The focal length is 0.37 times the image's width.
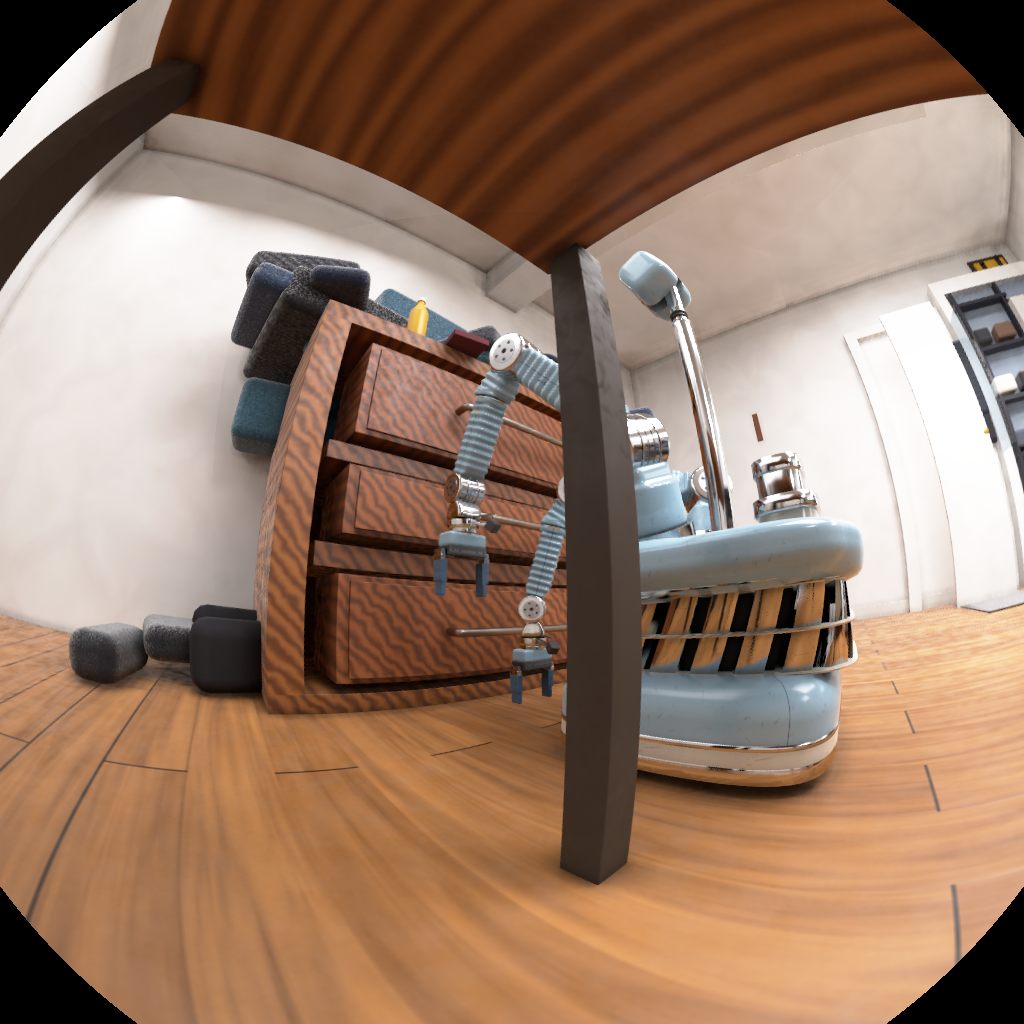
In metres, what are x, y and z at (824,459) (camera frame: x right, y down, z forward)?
(2.377, -0.399, 2.210)

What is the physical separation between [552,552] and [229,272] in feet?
6.68

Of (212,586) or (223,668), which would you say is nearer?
(223,668)

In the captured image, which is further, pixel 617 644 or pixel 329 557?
pixel 329 557

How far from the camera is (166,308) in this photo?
1062 mm

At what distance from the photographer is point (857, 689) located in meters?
0.61

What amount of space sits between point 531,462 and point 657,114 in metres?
1.16

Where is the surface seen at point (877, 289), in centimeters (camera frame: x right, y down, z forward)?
(308.9, -188.1, 175.5)

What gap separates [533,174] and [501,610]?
1.07 meters

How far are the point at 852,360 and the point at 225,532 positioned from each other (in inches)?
163.10

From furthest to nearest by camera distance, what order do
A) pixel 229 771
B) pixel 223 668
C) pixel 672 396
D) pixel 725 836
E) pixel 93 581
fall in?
pixel 672 396
pixel 93 581
pixel 223 668
pixel 229 771
pixel 725 836

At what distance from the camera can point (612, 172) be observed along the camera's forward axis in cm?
29.5

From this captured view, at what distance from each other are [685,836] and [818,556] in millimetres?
359

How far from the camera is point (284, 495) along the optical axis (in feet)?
2.57

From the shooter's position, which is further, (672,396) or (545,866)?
(672,396)

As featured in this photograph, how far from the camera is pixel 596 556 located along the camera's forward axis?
1.040 feet

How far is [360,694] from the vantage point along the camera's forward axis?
811mm

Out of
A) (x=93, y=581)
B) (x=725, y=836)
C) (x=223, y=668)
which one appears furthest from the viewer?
(x=93, y=581)

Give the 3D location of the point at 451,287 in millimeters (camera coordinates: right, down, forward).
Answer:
(-413, -1532, 2280)

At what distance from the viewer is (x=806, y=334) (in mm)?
2334

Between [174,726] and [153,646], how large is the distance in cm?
32.9

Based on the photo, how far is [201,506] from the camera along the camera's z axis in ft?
3.82

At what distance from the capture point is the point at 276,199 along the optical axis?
144.8cm
